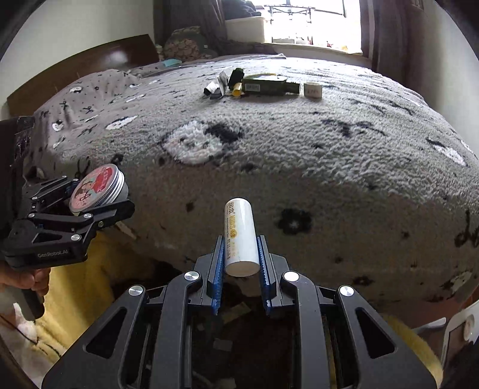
- depth reading for the wooden headboard located at (x=137, y=53) (centimetres): 112
- the white tube located at (x=242, y=259) grasp width (centimetres): 2
- distance camera to the grey blanket located at (x=359, y=184) (centimetres): 13
- the white tube located at (x=242, y=259) distance from lens (centimetres): 9
